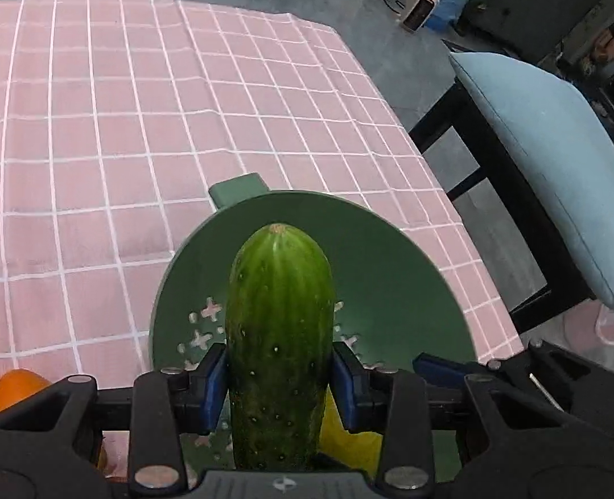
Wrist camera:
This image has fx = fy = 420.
Guess how far the dark green cucumber at (279, 328) is from the lens. A rough figure will do. Spell it out.
Eleven centimetres.
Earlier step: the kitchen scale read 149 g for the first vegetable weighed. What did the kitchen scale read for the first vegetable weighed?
The scale read 149 g for the first vegetable.
Point (524, 408) — depth? A rough figure will do. Spell it out.
Eight centimetres.
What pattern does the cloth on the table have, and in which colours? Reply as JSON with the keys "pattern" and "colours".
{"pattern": "grid of checks", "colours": ["pink", "white"]}
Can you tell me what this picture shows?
A black gripper is around a green cucumber over a green colander on a table with a pink and white checked cloth, with a blue-cushioned seat nearby.
Figure out whether the pink checked tablecloth at (54, 129) or the blue cushion at (566, 169) is nearer the camera.
The pink checked tablecloth.
Compute the depth of point (170, 161) in camera coordinates. A rough figure will do. Spell it out.
Thirty-two centimetres.
